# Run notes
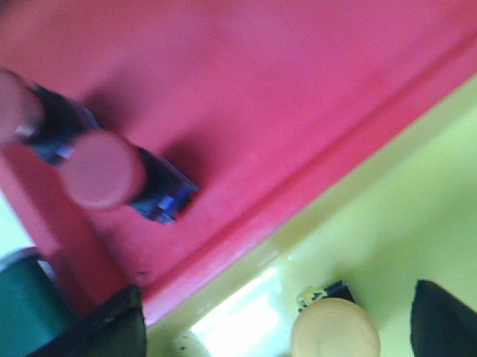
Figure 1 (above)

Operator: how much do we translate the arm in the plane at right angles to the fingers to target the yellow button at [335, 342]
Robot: Right 2.2 cm, down 5.0 cm
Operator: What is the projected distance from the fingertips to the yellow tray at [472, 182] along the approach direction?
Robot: About 14.2 cm
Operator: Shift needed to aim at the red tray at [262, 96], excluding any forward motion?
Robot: Left 1.3 cm, up 3.6 cm
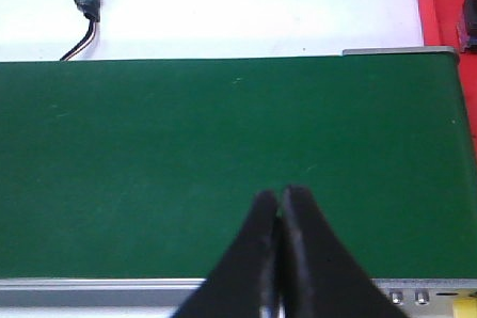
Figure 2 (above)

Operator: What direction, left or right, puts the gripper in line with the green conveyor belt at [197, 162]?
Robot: Left
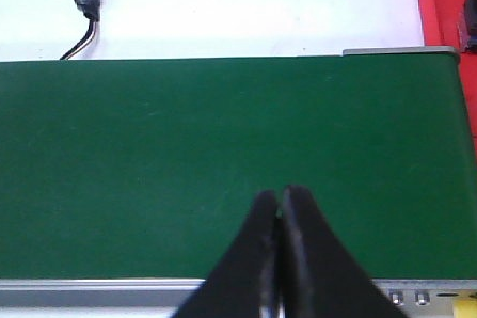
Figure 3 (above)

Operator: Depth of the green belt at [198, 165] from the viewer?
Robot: About 32.2 cm
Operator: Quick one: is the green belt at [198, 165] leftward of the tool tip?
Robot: Yes
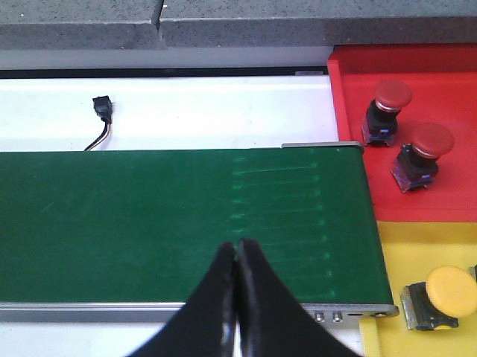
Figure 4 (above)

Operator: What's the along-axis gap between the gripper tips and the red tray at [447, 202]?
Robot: About 25.7 cm
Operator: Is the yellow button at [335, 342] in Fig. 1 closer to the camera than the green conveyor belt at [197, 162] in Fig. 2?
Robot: Yes
